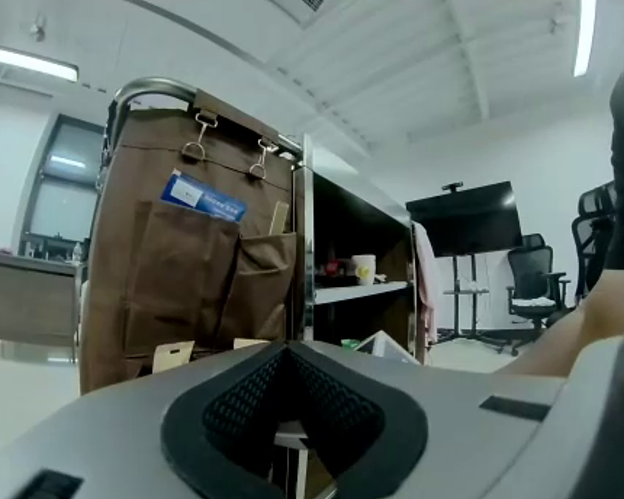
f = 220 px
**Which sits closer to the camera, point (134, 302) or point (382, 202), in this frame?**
point (134, 302)

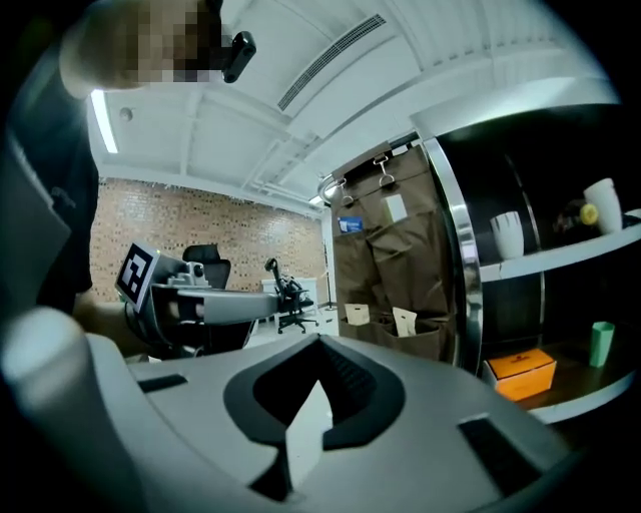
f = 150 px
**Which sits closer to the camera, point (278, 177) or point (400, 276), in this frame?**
point (400, 276)

